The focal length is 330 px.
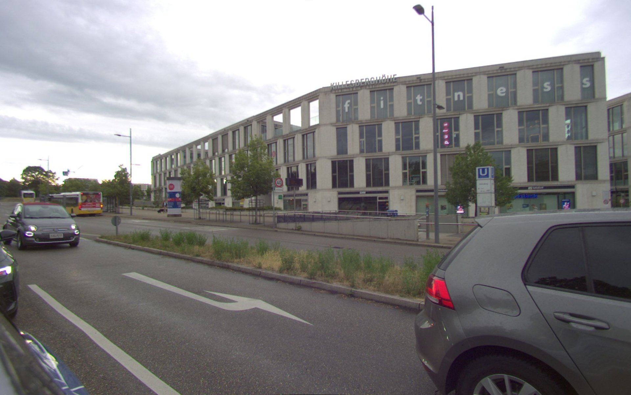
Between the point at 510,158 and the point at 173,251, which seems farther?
the point at 510,158

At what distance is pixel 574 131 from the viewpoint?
35.9 metres

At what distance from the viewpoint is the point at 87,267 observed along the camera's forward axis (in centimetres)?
770

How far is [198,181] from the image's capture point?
29.8 metres

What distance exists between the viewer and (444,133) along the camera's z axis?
121ft

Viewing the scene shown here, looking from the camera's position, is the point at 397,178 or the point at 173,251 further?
the point at 397,178

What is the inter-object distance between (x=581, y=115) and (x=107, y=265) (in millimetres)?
45032

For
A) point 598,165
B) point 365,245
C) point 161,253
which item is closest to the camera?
point 161,253

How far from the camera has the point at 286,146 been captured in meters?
47.8

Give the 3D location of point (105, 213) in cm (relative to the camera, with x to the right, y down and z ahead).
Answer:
(-3114, 249, 4981)

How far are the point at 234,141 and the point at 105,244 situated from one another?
48.4 metres

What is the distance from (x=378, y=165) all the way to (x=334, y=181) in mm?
6416

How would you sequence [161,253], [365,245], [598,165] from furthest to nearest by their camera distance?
[598,165], [365,245], [161,253]

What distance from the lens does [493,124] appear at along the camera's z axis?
35.3m

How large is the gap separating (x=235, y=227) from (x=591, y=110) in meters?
35.9

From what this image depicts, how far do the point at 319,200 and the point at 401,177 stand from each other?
10.2 meters

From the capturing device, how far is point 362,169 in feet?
129

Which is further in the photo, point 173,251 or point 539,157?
point 539,157

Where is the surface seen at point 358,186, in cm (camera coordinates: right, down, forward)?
(569, -118, 3929)

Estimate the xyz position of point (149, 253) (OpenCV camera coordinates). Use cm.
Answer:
(-495, 169, 1005)

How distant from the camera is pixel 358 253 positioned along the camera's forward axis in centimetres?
1177

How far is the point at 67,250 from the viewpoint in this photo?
10867 millimetres

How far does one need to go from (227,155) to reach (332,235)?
4616 cm
